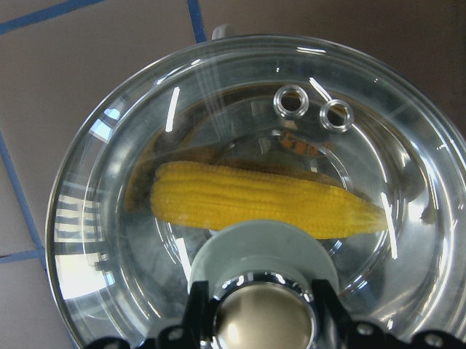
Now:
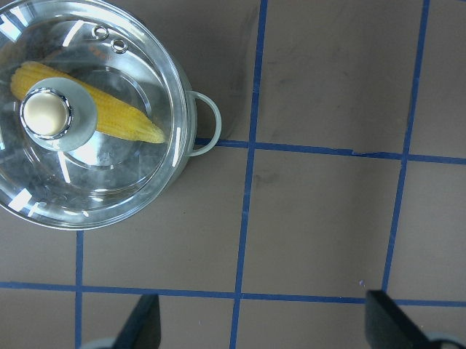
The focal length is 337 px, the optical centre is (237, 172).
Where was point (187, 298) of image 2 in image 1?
out of view
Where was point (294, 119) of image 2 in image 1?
out of view
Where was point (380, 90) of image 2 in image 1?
out of view
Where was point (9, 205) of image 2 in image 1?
out of view
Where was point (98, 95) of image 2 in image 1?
[279, 188]
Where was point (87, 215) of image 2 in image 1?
out of view
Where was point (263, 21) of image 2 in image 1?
out of view
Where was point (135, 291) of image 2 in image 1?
out of view
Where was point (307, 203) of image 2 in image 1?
out of view
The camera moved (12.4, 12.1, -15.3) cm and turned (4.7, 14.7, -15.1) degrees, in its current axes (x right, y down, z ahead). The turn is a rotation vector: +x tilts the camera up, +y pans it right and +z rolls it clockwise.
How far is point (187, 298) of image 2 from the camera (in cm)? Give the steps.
Same point in image 1: out of view, so can't triangulate
Estimated depth ≈ 52.7 cm
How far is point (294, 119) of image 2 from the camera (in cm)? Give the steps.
Same point in image 1: out of view, so can't triangulate
Estimated depth ≈ 49.6 cm
